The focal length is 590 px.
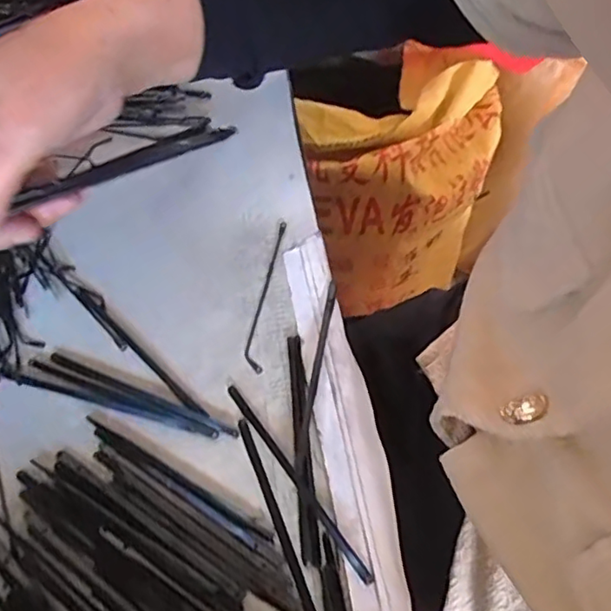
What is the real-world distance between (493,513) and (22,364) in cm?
21.9

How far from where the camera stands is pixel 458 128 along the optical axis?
2.299 feet

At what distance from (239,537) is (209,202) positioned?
7.14 inches

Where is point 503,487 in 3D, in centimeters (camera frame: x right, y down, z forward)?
(7.6, 6.9, 22.7)

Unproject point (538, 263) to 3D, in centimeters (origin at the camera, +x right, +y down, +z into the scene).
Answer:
(9.6, -1.7, 24.6)

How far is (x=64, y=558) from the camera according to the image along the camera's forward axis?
0.757ft

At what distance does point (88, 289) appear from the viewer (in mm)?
299

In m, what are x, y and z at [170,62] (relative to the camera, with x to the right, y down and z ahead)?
(-0.067, -0.121, 0.290)

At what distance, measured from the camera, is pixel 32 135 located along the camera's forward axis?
24.0 cm

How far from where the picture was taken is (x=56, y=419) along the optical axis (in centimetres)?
26.2

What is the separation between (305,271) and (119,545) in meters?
0.152

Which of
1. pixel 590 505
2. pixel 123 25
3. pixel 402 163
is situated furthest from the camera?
pixel 402 163

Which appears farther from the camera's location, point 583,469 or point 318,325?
point 318,325

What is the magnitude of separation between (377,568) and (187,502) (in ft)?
0.263

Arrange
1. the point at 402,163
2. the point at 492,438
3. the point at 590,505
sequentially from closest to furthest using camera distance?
the point at 590,505, the point at 492,438, the point at 402,163

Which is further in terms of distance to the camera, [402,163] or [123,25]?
[402,163]

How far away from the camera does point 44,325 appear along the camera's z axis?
28.9 cm

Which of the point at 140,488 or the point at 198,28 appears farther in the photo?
the point at 198,28

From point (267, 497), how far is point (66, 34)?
0.700 ft

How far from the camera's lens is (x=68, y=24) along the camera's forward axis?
0.250 metres

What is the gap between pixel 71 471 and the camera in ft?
0.816

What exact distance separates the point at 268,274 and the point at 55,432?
0.124m

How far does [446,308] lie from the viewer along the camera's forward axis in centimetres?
45.2
